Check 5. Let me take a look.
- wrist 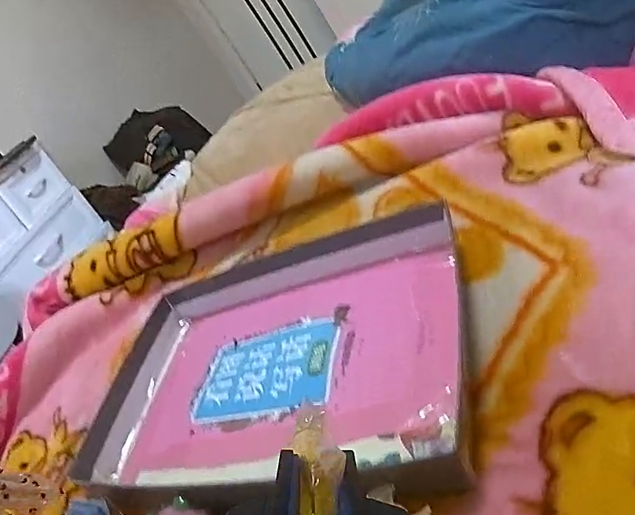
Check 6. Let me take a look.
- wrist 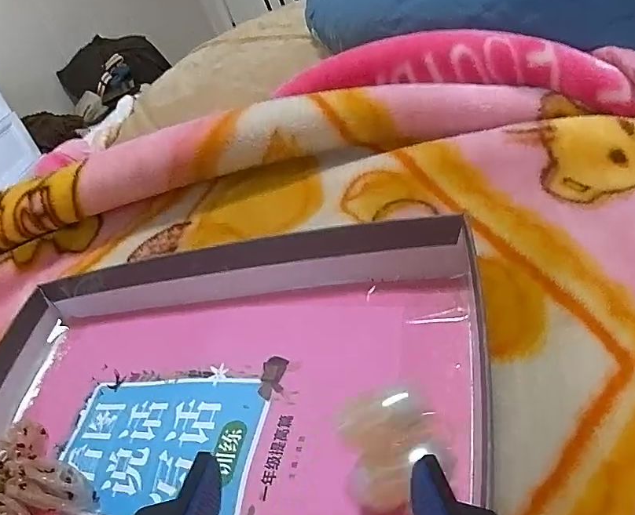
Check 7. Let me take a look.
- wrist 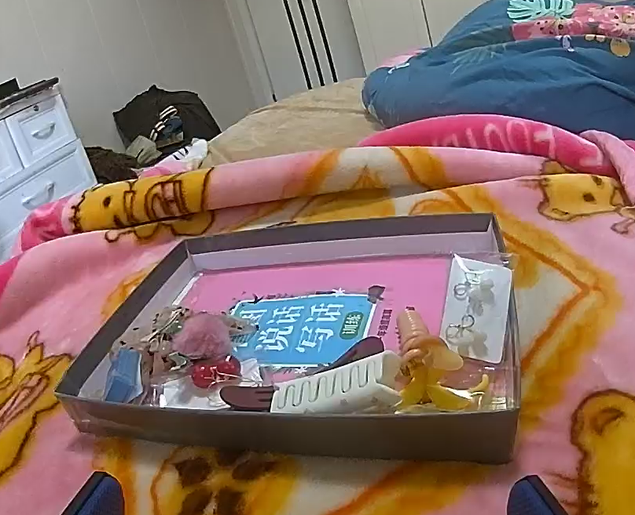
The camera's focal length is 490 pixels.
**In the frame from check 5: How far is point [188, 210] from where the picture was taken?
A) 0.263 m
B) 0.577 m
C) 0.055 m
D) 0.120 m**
B

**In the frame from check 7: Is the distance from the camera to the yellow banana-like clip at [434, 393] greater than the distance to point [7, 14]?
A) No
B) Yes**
A

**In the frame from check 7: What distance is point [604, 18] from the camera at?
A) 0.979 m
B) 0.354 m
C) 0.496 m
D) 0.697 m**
C

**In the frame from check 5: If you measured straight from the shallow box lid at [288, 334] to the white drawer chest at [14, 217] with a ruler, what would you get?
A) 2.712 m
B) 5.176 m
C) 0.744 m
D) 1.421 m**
D

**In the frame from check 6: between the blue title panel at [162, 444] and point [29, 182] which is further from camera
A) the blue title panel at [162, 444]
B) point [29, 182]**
B

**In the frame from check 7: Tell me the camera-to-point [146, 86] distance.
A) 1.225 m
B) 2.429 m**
B

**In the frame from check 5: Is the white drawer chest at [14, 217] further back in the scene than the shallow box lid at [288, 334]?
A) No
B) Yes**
B

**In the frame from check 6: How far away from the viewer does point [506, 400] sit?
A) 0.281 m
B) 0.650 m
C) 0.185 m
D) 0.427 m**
C

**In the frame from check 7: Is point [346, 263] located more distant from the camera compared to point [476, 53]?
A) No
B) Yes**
A

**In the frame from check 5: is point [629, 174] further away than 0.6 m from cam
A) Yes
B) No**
B

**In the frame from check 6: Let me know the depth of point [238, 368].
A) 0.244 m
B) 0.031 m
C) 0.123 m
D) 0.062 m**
A

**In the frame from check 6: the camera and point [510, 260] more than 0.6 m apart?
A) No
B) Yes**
A

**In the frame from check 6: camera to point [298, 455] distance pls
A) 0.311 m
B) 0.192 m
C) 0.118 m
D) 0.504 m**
B

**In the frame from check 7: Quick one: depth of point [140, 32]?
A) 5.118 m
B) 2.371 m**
B

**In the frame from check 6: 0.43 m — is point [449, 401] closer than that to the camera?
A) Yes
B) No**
A

